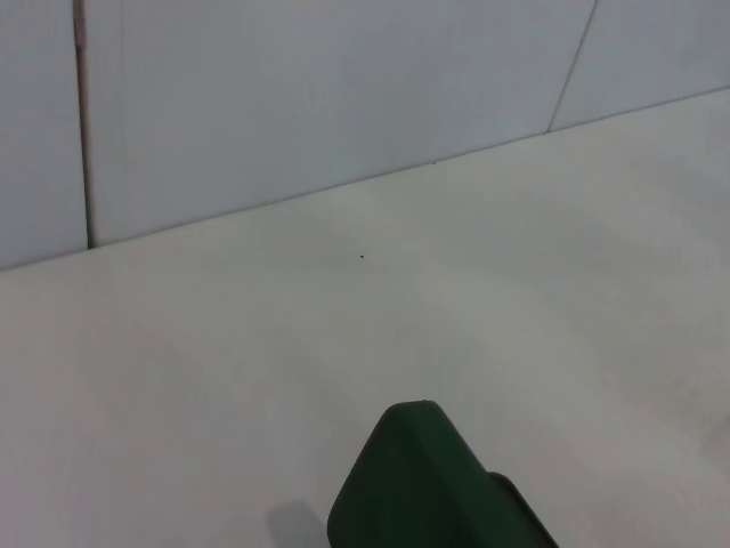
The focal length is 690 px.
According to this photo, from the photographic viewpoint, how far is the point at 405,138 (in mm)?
485

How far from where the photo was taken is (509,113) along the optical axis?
54.1 centimetres

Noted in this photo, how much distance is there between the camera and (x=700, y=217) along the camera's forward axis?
20.99 inches

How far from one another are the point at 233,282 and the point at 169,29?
134 mm

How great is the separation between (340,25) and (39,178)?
0.181m

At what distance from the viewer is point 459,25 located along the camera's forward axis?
1.478ft

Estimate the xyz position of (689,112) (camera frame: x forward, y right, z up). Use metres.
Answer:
(0.706, 0.334, 0.166)

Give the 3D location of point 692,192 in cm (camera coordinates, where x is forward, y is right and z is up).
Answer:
(56.4, 27.0, 6.8)

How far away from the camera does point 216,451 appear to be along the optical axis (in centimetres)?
29.9

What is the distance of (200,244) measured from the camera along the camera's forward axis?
0.408m

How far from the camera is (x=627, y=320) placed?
418 millimetres

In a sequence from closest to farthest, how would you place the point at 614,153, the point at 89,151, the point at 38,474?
the point at 38,474
the point at 89,151
the point at 614,153

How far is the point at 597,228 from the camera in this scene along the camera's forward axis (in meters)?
0.495

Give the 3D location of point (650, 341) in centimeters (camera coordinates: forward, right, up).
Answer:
(40.5, 16.9, -3.8)

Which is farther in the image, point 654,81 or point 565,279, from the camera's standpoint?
point 654,81

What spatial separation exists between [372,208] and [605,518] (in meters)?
0.243

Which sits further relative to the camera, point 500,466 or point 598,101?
point 598,101

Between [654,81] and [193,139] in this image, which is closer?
[193,139]

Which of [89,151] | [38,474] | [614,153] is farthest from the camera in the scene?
[614,153]

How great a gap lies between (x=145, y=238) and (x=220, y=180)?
0.054m

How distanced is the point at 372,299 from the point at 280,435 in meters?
0.110

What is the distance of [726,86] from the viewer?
771 mm

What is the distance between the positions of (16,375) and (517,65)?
15.35 inches
